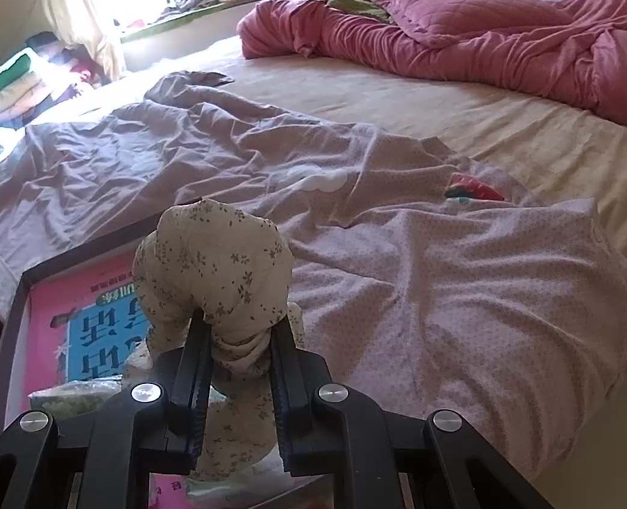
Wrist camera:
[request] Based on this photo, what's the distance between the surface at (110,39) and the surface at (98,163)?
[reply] about 215.7 cm
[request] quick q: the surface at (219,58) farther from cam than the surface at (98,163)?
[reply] yes
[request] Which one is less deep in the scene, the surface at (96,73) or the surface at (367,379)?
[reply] the surface at (367,379)
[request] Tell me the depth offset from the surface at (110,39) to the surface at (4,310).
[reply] about -173.5 cm
